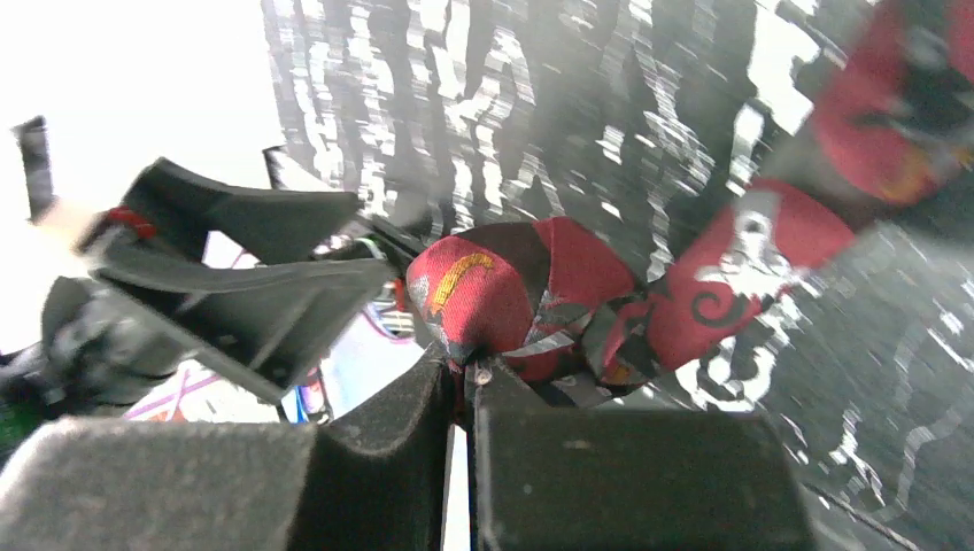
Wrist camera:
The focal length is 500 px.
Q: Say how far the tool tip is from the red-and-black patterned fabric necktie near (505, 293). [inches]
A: 0.9 inches
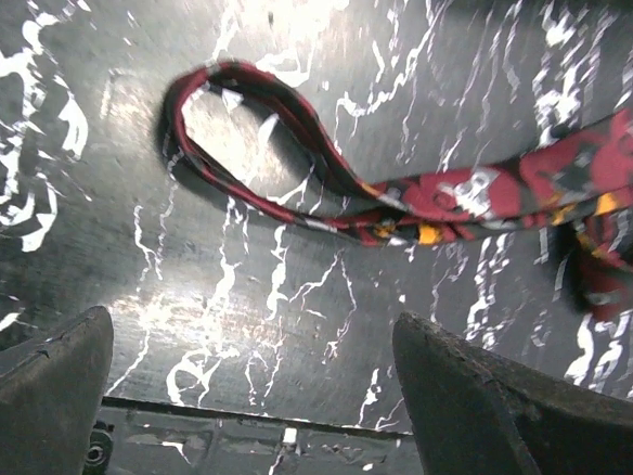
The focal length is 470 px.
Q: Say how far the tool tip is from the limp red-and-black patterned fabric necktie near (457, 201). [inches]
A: 8.4 inches
